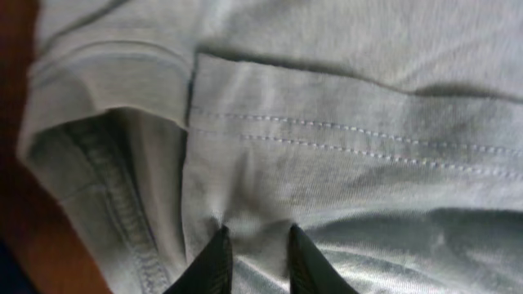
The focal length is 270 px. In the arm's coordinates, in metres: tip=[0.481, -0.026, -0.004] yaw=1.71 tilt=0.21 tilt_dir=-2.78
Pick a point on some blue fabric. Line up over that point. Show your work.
Blue fabric: at (343, 155)
Spot straight below the gripper: (260, 230)
Offset right in the picture ~ 0.029 m
Offset up in the picture ~ 0.030 m
Picture right, in the arm's axes = (cos(yaw), sin(yaw)) = (cos(1.71), sin(1.71)) = (-0.139, 0.990)
Picture up, in the arm's axes = (-sin(yaw), cos(yaw)) = (-0.990, -0.139)
Move = offset right * picture right + offset up * picture up = 0.029 * (-0.139, 0.990) + 0.030 * (-0.990, -0.139) = (-0.034, 0.025) m
Target = tip + move = (0.481, -0.026) + (-0.034, 0.025) = (0.447, -0.001) m
Distance to move = sqrt((-0.034)**2 + 0.025**2) = 0.042 m
Lined up before the move (within 0.02 m)? 0.042 >= 0.02, so no
